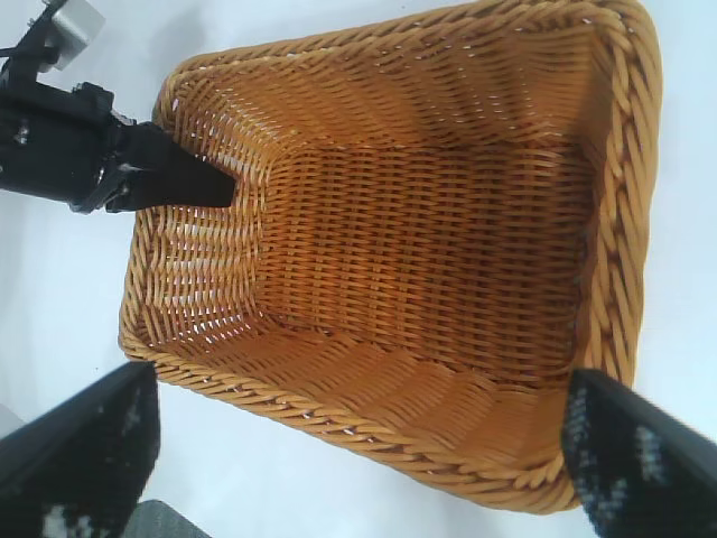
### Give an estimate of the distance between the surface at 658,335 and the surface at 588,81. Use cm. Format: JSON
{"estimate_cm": 11.7}

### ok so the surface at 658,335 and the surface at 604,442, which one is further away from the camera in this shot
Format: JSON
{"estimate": "surface at 658,335"}

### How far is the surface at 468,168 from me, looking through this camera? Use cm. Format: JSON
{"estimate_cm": 31.0}

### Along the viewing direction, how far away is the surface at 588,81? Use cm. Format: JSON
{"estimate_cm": 22.1}

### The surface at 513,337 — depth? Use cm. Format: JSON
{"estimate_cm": 29.0}

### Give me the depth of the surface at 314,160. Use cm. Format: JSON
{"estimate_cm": 37.0}

